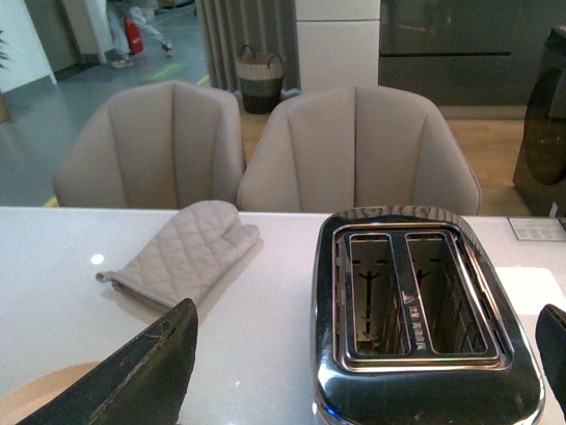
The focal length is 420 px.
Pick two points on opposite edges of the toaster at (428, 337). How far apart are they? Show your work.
True size ~ 15.1 cm
Edge pixels: (312, 337), (524, 337)
Apparent size = 524 - 312 = 212 px
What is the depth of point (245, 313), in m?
0.580
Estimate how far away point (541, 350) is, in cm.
9.9
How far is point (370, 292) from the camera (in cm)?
43.8
